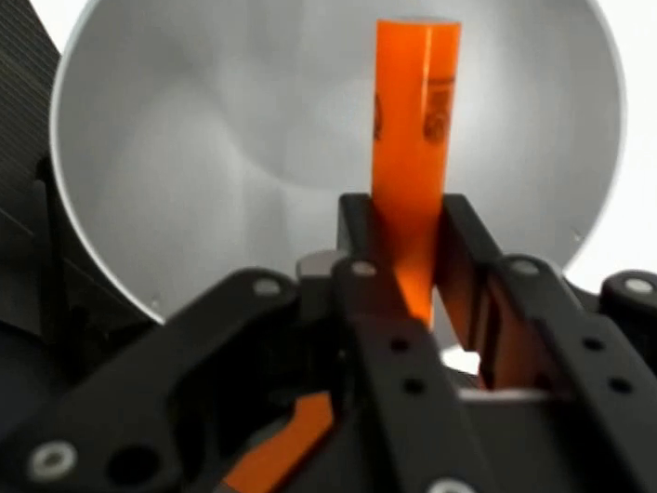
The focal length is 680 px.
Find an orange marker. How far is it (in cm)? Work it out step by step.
Position in the image: (414, 40)
Opposite edges: (372, 165), (444, 172)
Apparent size = √((444 − 372)² + (172 − 165)²) = 72 px
Actual size ≈ 1.6 cm
Depth = focal length × actual size ÷ apparent size = 680 × 1.6 ÷ 72 = 15.1 cm
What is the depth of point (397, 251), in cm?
16.0
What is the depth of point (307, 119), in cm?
26.8
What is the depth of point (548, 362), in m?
0.099
